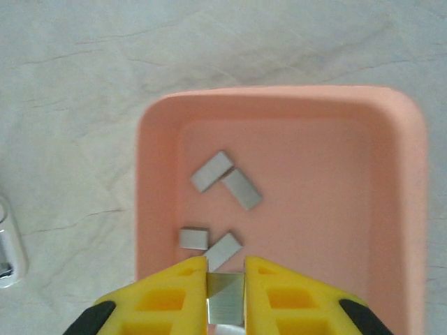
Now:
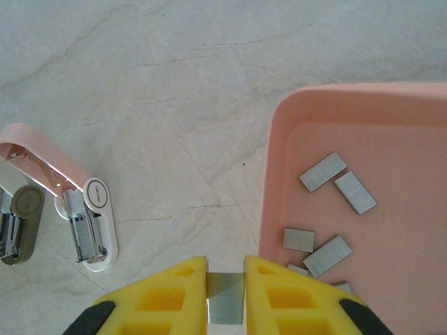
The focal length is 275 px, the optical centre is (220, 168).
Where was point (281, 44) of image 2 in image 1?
[166, 34]
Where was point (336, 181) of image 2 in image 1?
[223, 180]
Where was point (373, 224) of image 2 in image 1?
[261, 218]
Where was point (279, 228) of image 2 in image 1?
[175, 229]
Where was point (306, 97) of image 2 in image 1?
[174, 102]
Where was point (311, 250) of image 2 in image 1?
[205, 248]
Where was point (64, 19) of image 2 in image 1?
out of view
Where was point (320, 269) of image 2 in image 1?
[214, 265]
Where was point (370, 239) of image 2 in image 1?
[259, 232]
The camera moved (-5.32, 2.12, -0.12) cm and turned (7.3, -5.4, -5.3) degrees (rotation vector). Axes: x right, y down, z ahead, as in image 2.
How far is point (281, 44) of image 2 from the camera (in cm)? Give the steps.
Match in image 1: (166, 34)
Lens distortion: small
Corrected for the turn = (166, 34) rotated by (-7.3, 5.4, 5.3) degrees = (205, 73)
Shift in x = 205 − 281 = -76 px
Pixels from centre = 205 − 220 = -15 px
Depth = (focal length × move right − pixels from centre × move ahead) ÷ shift = (275 × (-5.32) − (-15) × (-0.12)) ÷ (-76) = (-1463 − 1.8) ÷ (-76) = -1464.8 ÷ (-76) = 19.3 cm
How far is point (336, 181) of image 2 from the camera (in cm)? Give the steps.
Match in image 1: (223, 180)
Lens distortion: small
Corrected for the turn = (223, 180) rotated by (-7.3, 5.4, 5.3) degrees = (246, 217)
Shift in x = 246 − 336 = -90 px
Pixels from centre = 246 − 220 = 26 px
Depth = (focal length × move right − pixels from centre × move ahead) ÷ shift = (275 × (-5.32) − 26 × (-0.12)) ÷ (-90) = (-1463 − (-3.12)) ÷ (-90) = -1459.88 ÷ (-90) = 16.2 cm
